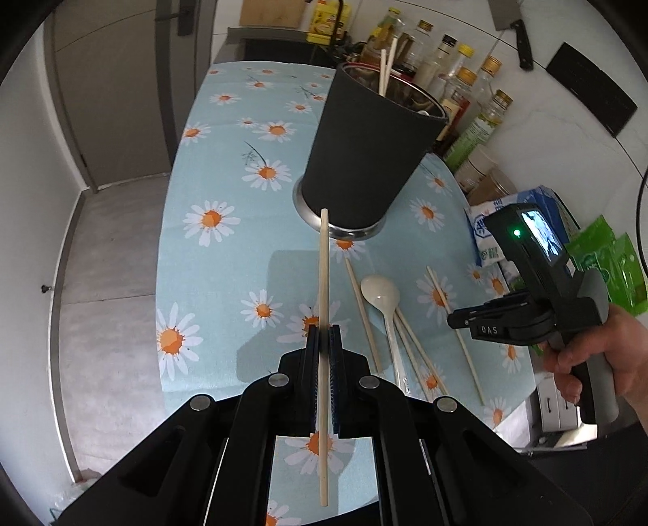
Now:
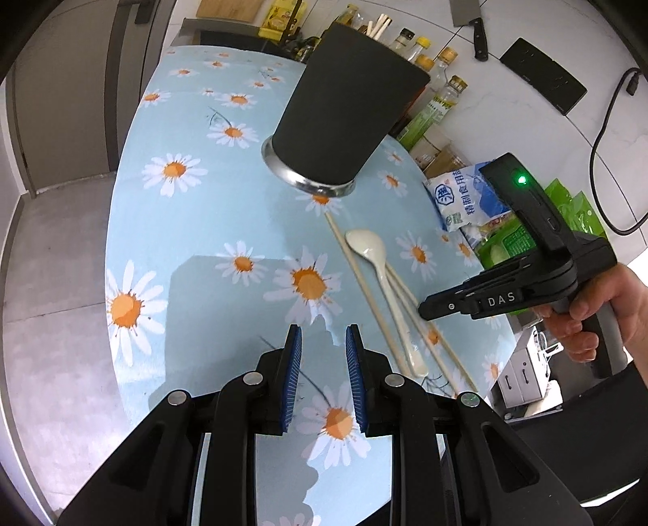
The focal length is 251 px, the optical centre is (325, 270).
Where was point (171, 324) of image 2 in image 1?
[204, 355]
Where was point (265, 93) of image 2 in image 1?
[304, 118]
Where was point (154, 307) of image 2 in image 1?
[192, 341]
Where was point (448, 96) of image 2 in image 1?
[493, 113]
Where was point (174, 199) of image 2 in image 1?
[210, 249]
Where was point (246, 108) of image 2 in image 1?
[283, 140]
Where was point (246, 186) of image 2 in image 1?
[274, 234]
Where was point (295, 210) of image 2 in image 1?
[317, 257]
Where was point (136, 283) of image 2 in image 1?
[179, 321]
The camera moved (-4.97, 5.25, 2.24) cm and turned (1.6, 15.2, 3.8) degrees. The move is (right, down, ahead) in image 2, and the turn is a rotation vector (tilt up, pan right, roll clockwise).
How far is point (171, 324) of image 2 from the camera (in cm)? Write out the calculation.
Same point in image 1: (204, 355)
Lens distortion: too large to triangulate
Depth by eye ≈ 13.1 cm
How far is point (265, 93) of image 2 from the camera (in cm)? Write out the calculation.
Same point in image 1: (304, 118)
Lens distortion: too large to triangulate
Depth by eye ≈ 33.9 cm
